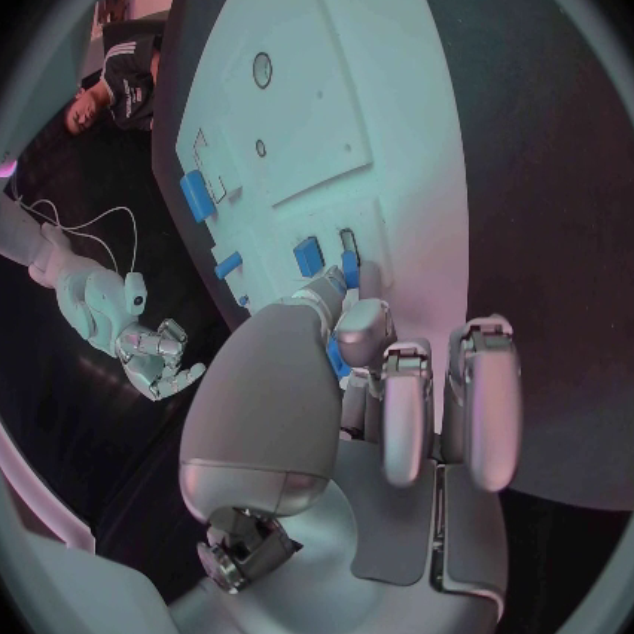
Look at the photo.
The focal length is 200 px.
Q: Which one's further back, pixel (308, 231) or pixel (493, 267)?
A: Pixel (308, 231)
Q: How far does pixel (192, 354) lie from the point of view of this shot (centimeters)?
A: 103.6 cm
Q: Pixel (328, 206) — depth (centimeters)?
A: 13.4 cm
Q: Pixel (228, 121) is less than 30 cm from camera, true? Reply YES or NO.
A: YES
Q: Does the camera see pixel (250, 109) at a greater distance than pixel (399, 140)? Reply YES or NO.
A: YES
